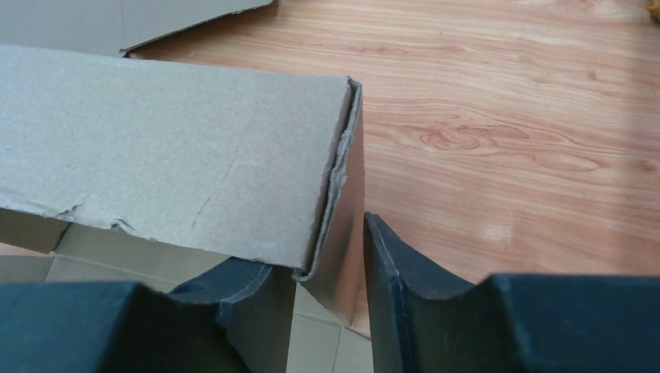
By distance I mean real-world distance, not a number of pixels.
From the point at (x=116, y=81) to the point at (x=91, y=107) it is 1.1 centimetres.
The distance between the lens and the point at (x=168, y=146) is 10.4 centimetres.
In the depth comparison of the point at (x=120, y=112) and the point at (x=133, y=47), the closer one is the point at (x=120, y=112).
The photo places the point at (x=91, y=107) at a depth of 11.1 centimetres.
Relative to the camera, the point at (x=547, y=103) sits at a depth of 28.0 centimetres.
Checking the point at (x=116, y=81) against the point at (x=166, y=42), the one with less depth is the point at (x=116, y=81).
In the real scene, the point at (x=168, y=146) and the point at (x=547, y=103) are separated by 29.0 centimetres, point to point.
